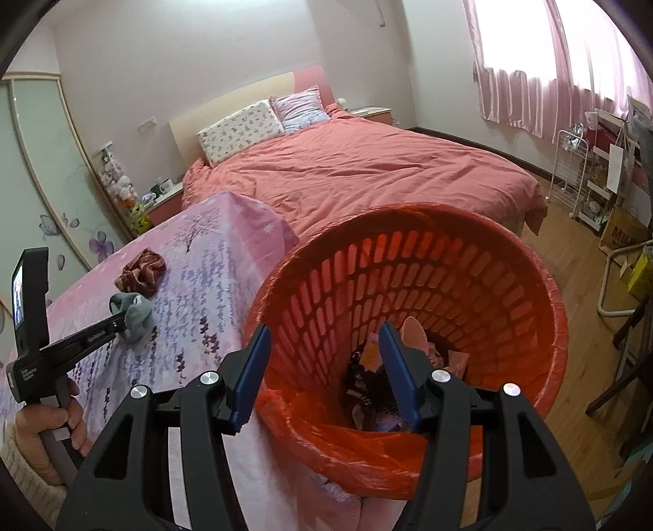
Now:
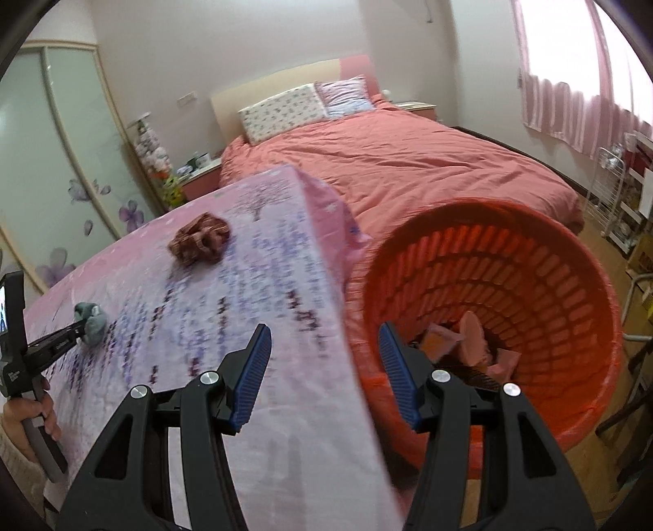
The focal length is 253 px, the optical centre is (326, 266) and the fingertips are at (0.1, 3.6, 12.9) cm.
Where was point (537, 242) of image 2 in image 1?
[465, 242]
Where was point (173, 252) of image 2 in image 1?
[119, 288]
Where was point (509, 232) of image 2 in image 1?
[433, 235]
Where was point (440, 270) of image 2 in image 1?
[365, 281]
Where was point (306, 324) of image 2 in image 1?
[210, 347]
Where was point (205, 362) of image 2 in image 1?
[140, 382]
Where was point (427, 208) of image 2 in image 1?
[337, 223]
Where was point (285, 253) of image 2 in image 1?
[203, 282]
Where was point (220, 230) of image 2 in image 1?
[154, 266]
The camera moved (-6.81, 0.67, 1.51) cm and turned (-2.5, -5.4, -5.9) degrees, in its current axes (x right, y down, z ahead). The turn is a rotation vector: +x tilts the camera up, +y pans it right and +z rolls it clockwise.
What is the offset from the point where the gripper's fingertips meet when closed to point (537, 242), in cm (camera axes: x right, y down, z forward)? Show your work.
In image 1: (465, 242)
Lens distortion: too large to triangulate
Depth by eye ≈ 21.6 cm
Right of the camera ≈ 24.6 cm
Down from the camera ≈ -2.8 cm
From the fingertips = (right, down, depth) − fingertips = (24.6, -2.8, 21.6) − (0.1, 3.6, 12.9) = (24.5, -6.4, 8.7) cm
Would the fingertips close on that exact spot? no
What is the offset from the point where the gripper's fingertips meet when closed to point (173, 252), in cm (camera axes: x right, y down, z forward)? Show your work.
In image 1: (119, 288)
Lens distortion: too large to triangulate
Depth by eye ≈ 26.2 cm
Right of the camera ≈ -18.3 cm
Down from the camera ≈ -1.7 cm
From the fingertips = (right, down, depth) − fingertips = (-18.3, -1.7, 26.2) − (0.1, 3.6, 12.9) = (-18.4, -5.3, 13.3) cm
Would the fingertips close on that exact spot? no
